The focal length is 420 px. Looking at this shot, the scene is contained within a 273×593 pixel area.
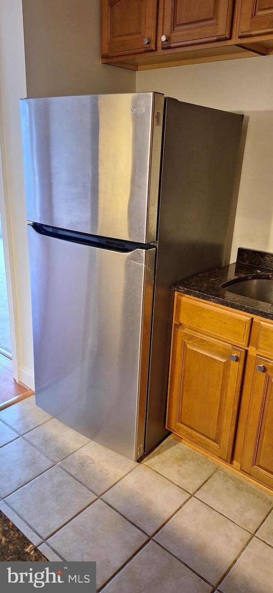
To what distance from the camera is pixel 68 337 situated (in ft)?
6.61

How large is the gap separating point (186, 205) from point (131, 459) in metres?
1.19

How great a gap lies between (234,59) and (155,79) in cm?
51

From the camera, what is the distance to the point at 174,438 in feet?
7.09

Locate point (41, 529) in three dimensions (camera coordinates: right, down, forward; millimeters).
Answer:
(-364, 889, 1623)

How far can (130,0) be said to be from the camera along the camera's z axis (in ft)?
6.36

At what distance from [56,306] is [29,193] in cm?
54

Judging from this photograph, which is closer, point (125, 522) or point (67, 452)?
point (125, 522)

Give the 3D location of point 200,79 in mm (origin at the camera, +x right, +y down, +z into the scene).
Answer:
(324, -1093, 2137)

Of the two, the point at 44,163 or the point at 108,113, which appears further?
the point at 44,163

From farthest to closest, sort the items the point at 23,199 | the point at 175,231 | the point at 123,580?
1. the point at 23,199
2. the point at 175,231
3. the point at 123,580

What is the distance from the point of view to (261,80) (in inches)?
75.6

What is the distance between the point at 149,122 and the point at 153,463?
1.47 m

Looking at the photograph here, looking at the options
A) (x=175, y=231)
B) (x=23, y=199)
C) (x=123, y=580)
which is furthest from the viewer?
(x=23, y=199)

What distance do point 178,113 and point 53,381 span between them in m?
1.41

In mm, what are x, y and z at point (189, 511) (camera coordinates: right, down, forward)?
(215, 876, 1732)

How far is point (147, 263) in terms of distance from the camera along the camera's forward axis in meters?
1.65

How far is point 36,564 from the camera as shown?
0.61 metres

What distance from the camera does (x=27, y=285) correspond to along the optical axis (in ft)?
7.52

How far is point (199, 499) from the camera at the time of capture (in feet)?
5.88

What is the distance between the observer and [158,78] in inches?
91.4

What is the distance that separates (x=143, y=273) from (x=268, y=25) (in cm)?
101

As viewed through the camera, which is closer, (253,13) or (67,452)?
(253,13)
